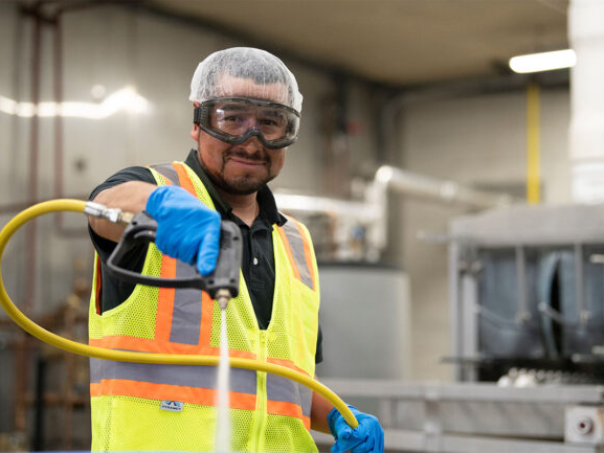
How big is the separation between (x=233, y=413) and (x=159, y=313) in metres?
0.27

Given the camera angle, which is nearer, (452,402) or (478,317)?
(452,402)

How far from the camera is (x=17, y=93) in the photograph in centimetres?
790

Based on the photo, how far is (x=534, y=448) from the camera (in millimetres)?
3514

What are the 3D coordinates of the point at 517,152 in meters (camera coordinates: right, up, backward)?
(2.53, 0.87, -11.20)

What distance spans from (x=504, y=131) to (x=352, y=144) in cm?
180

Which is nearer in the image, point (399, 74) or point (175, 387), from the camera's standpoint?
point (175, 387)

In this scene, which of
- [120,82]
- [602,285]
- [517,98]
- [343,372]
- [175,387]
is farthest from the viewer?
[517,98]

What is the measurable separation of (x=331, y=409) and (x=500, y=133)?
30.9ft

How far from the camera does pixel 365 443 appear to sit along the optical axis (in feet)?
6.93

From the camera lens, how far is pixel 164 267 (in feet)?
6.48

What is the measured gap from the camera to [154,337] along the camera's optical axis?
197 cm

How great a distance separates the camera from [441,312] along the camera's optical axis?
37.5ft

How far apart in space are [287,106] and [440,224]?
977cm

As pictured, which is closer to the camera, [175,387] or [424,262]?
[175,387]

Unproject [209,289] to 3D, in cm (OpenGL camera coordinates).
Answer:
(-15, -10, -155)

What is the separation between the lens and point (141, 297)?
1965 millimetres

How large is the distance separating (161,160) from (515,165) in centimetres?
438

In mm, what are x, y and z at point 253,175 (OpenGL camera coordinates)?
(-106, 113, -2099)

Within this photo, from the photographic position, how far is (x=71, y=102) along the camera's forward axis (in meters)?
8.20

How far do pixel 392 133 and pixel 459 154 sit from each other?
925mm

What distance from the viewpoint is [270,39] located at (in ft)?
33.2

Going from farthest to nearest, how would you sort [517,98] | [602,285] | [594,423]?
[517,98] → [602,285] → [594,423]
